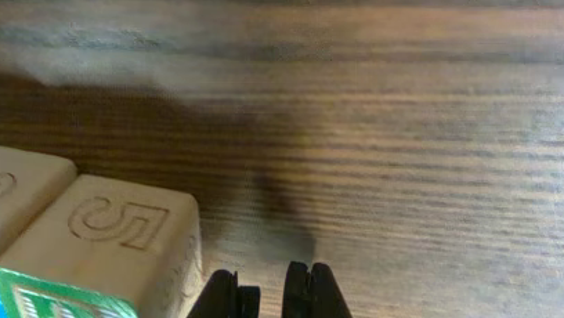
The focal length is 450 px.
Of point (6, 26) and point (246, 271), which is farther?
point (246, 271)

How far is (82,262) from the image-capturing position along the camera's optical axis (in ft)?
0.266

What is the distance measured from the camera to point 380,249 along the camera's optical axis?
0.320ft

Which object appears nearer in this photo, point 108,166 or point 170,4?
point 170,4

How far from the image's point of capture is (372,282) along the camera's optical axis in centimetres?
10.3

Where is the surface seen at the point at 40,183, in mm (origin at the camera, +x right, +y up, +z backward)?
(-52, -5, -92)

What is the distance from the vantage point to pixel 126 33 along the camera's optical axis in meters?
0.082

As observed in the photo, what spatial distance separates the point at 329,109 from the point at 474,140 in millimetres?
25

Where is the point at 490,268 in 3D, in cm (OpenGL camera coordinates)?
(4.1, -2.2, -9.5)

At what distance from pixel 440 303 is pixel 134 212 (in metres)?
0.069

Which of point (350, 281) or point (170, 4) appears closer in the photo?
point (170, 4)

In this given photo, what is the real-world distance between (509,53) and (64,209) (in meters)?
0.088

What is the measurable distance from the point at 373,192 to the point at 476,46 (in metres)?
0.033

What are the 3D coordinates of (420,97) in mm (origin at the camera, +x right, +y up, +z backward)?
(24, 11, -79)

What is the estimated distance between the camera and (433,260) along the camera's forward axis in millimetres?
96

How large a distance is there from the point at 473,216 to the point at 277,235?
0.130 feet

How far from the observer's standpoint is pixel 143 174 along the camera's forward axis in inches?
3.93

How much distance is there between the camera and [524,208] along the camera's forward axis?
0.086 metres

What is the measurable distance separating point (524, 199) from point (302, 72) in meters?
0.046

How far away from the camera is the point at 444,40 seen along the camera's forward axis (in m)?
0.073

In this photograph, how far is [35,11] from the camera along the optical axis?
84 mm
